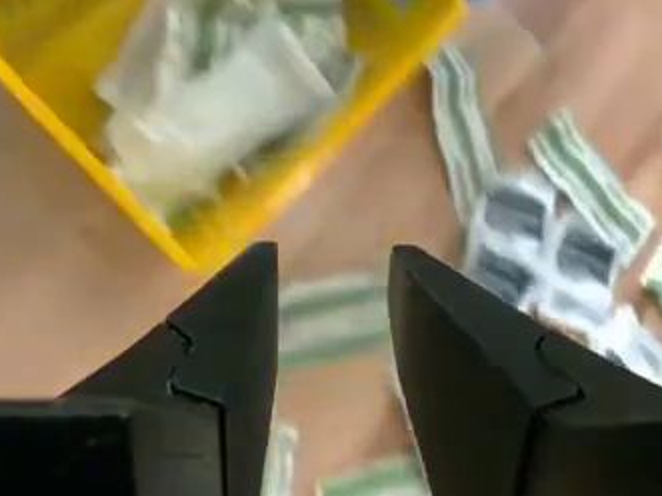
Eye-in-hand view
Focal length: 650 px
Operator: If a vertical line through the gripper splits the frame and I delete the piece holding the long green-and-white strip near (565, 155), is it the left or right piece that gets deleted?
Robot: right
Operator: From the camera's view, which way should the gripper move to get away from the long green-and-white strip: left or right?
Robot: left
